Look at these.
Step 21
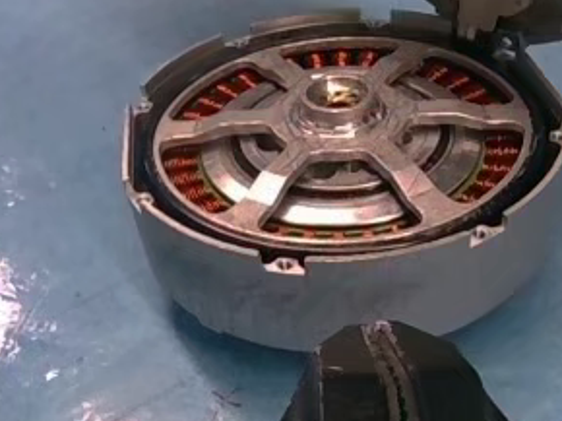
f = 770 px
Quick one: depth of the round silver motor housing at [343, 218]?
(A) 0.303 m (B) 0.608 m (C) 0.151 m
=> (C) 0.151 m
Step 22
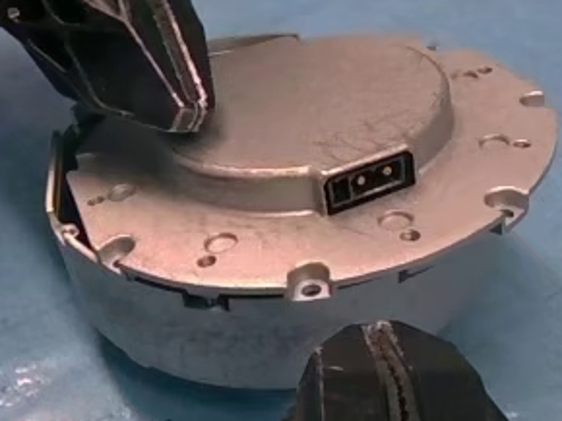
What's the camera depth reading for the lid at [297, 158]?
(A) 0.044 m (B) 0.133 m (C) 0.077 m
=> (B) 0.133 m
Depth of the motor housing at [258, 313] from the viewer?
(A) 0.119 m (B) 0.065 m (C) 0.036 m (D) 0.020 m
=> (A) 0.119 m
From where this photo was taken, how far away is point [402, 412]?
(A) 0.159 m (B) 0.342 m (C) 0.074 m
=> (C) 0.074 m
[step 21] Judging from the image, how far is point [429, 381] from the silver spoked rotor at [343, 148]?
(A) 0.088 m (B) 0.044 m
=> (A) 0.088 m
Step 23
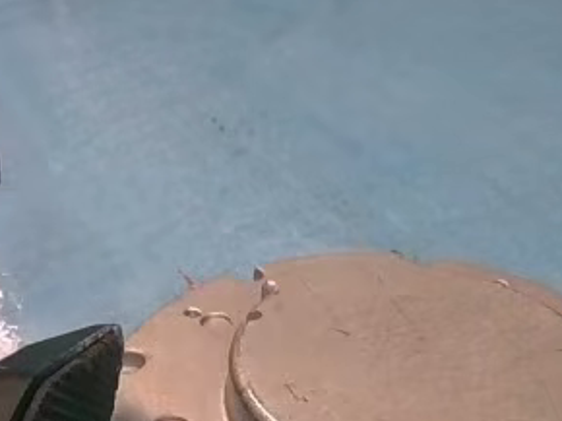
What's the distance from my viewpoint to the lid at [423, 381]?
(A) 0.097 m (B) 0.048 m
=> (A) 0.097 m
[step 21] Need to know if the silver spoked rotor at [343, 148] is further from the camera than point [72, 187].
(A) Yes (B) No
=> (B) No
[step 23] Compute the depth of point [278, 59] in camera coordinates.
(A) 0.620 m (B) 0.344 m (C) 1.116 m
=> (B) 0.344 m
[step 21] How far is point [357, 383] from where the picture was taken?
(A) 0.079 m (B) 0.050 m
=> (A) 0.079 m
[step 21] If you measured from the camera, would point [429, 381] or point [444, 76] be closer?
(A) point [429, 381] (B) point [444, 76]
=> (A) point [429, 381]
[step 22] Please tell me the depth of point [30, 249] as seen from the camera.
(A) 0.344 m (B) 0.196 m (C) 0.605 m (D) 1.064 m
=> (B) 0.196 m
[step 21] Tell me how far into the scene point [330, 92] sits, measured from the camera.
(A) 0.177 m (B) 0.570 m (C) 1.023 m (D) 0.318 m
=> (A) 0.177 m
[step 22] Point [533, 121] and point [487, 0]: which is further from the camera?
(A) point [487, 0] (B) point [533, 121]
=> (A) point [487, 0]
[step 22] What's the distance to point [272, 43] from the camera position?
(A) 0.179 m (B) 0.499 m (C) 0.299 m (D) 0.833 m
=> (A) 0.179 m
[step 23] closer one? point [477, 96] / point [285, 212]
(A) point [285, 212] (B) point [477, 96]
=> (A) point [285, 212]
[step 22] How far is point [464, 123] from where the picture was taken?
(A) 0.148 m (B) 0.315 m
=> (A) 0.148 m
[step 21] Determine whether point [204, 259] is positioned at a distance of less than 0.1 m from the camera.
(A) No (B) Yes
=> (A) No
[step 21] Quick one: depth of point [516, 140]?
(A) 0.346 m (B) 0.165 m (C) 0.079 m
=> (B) 0.165 m
